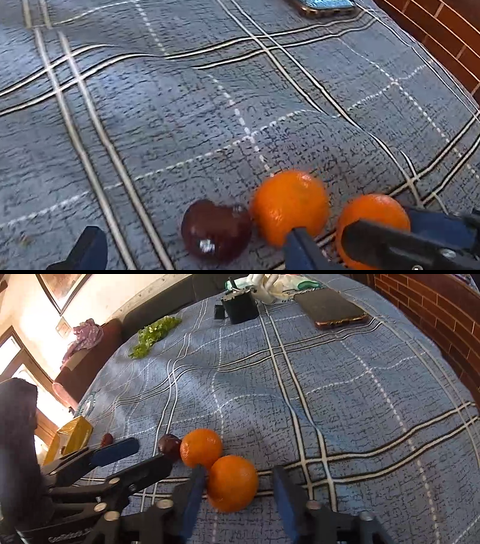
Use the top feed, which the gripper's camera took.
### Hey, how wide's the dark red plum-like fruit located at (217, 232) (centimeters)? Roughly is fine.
3 cm

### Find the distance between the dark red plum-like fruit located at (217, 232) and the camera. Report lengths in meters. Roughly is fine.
0.13 m

